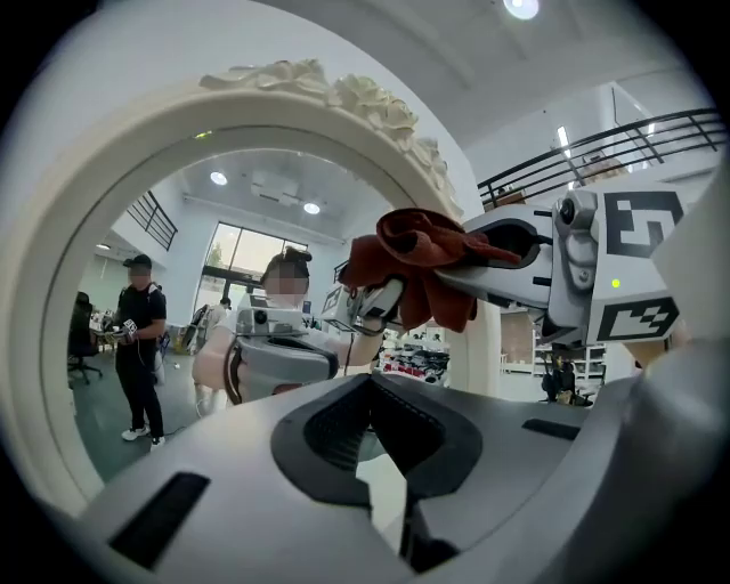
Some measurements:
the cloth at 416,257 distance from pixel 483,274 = 57 mm
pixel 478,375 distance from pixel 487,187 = 3075 mm
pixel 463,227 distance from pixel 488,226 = 23 mm
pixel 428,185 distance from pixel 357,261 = 126 mm
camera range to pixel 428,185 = 173 mm
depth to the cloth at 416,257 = 111 mm
